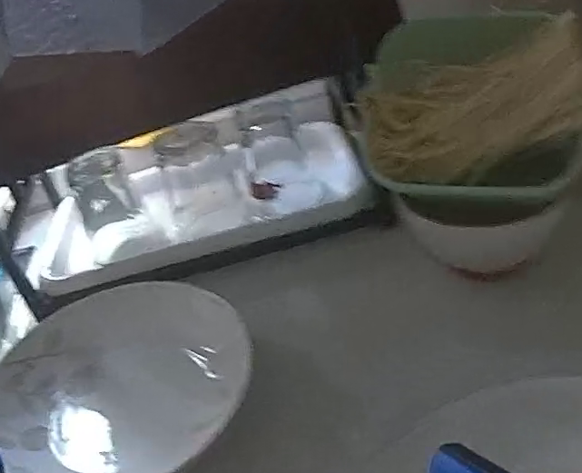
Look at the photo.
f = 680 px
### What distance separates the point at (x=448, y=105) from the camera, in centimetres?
roughly 39.3 cm

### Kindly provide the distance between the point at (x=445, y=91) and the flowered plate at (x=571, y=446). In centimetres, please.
roughly 21.8 cm

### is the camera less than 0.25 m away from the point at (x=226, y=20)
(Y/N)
N

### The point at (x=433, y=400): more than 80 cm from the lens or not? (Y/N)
N

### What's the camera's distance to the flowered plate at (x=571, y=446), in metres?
roughly 0.300 m

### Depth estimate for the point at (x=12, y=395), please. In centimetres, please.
roughly 41.1 cm

